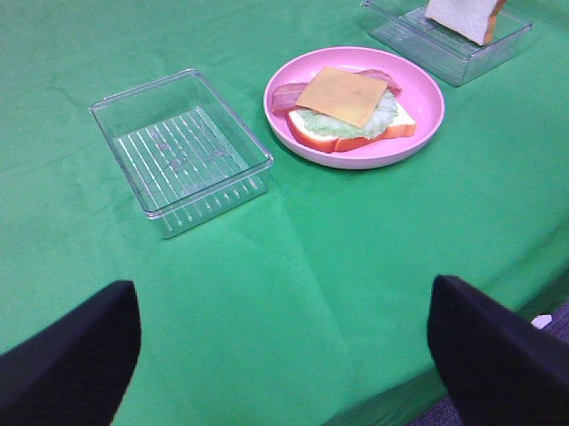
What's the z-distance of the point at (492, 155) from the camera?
About 49.6 cm.
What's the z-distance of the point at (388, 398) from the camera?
About 34.8 cm.
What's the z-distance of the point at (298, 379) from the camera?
About 34.4 cm.
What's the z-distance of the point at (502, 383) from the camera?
About 8.7 cm.
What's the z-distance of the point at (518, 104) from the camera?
About 55.2 cm.
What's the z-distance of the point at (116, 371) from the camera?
About 10.5 cm.
